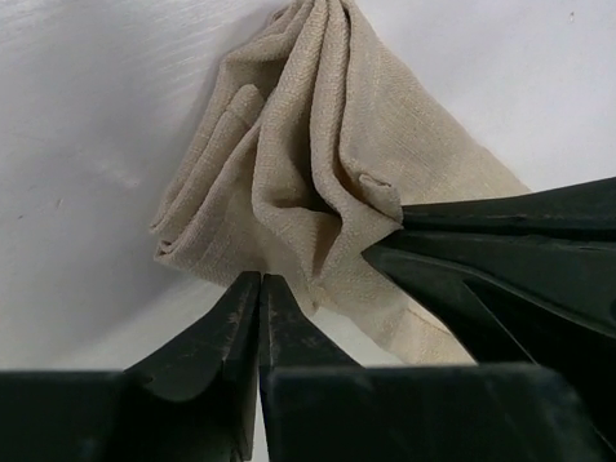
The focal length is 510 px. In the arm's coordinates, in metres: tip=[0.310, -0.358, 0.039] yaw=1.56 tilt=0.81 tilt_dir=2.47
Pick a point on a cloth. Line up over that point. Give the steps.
Cloth: pixel (322, 136)
Where the gripper would land: (261, 281)
Error right in the image ≈ 0.008 m
Error up in the image ≈ 0.043 m
Image right, in the arm's axes = (cos(yaw), sin(yaw)) = (cos(1.56), sin(1.56)) = (0.011, 1.000)
Image up, in the arm's axes = (-sin(yaw), cos(yaw)) = (-1.000, 0.011)
Move = error right · image right + error up · image up = 0.008 · (0.011, 1.000) + 0.043 · (-1.000, 0.011) = (-0.043, 0.008) m
New position = tip + move = (0.310, -0.358) + (-0.043, 0.008) = (0.267, -0.350) m
Length of the move = √((-0.043)² + 0.008²) = 0.044 m
Already lined up (within 0.02 m)? 0.044 ≥ 0.02, so no
